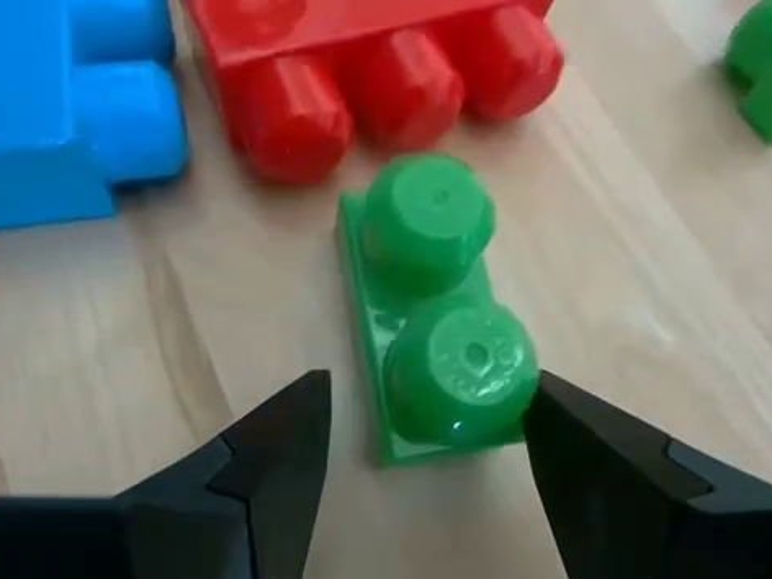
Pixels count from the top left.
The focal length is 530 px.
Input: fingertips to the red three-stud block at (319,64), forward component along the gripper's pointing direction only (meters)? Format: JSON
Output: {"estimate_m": 0.04}
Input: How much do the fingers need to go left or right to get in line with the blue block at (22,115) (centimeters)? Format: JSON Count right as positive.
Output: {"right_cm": -8}
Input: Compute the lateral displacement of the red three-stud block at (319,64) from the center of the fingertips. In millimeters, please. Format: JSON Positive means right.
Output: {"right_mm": -24}
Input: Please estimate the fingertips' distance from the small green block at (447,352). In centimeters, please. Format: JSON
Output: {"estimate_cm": 2}
